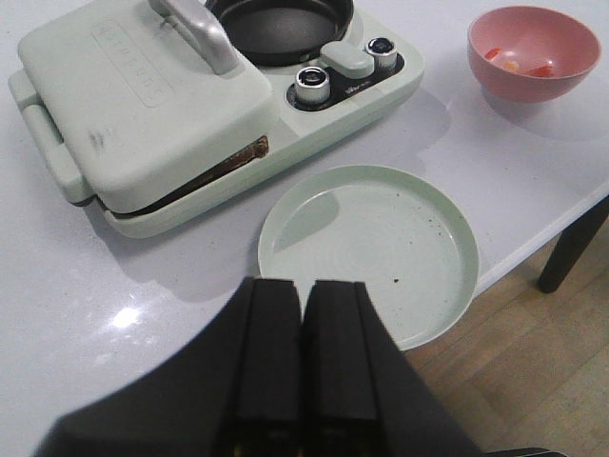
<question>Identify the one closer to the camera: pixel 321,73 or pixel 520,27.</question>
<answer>Pixel 321,73.</answer>
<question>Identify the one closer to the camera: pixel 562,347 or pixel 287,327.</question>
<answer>Pixel 287,327.</answer>
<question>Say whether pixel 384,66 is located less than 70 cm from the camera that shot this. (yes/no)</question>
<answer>Yes.</answer>
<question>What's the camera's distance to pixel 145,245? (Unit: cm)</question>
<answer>42.9 cm.</answer>
